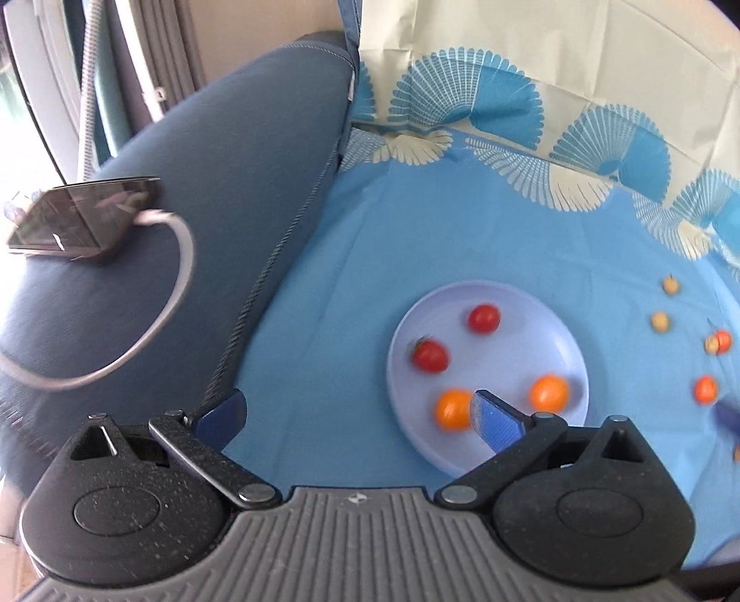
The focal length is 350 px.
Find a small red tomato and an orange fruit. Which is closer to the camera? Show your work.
Small red tomato: pixel (484, 318), depth ~ 31.3 cm
Orange fruit: pixel (548, 393), depth ~ 26.7 cm
Depths: 26.7 < 31.3
Answer: orange fruit
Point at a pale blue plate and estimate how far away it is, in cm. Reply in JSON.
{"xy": [530, 346], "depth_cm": 31.6}
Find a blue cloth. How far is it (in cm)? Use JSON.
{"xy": [399, 230], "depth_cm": 40.2}
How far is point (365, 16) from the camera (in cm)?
40.2
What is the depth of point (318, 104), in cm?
39.0
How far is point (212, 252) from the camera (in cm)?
24.2
